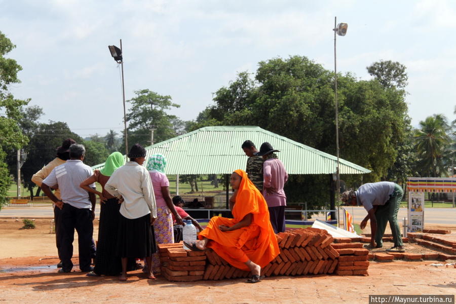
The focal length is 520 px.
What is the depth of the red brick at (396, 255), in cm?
927.3
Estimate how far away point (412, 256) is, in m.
9.164
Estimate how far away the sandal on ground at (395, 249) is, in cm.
979.7
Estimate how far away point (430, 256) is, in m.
9.453
